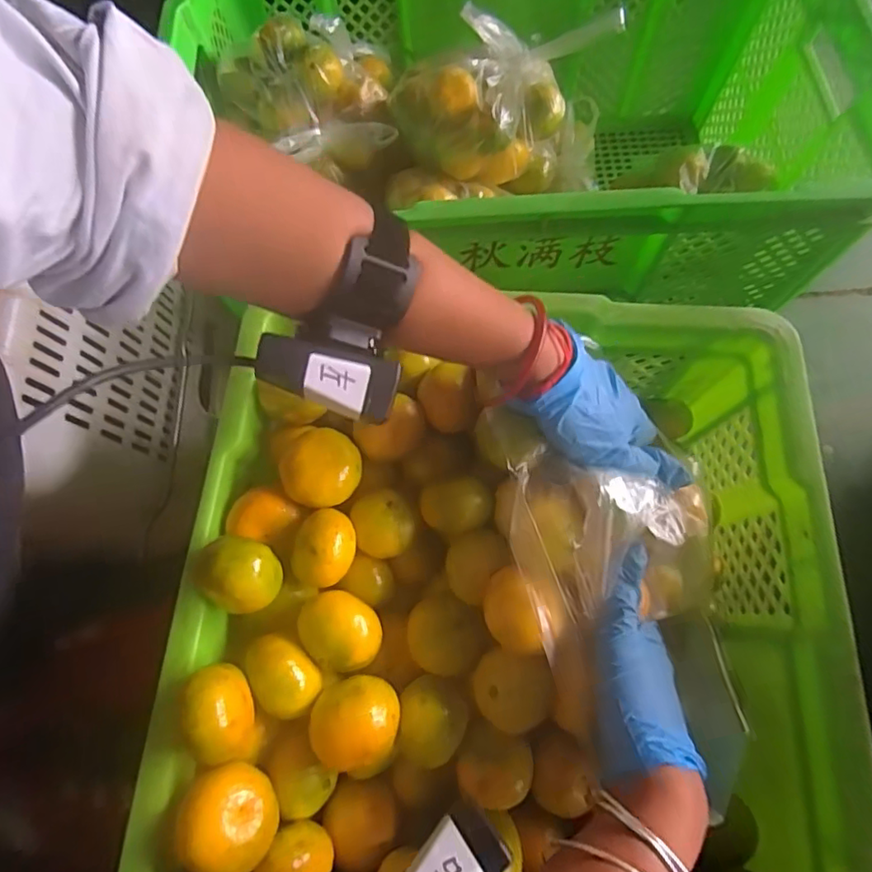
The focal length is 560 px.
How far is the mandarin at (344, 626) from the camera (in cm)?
35.7
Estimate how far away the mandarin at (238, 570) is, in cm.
33.2
